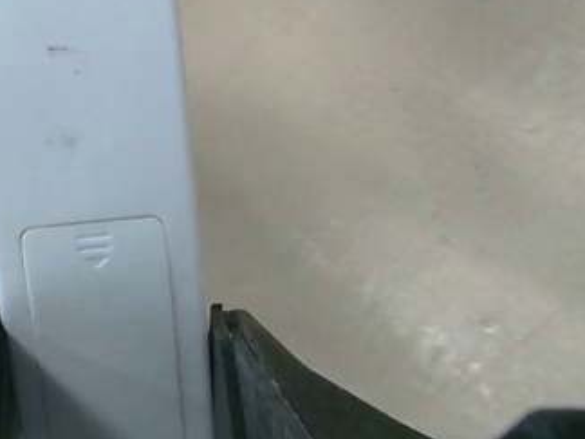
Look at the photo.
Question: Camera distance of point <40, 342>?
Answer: Roughly 12.6 cm.

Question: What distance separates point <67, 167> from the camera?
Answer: Roughly 12.0 cm.

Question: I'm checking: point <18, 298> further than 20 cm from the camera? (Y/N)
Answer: N.

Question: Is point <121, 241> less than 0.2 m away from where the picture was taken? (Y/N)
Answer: Y.

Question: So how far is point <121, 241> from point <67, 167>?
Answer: Roughly 1.5 cm.

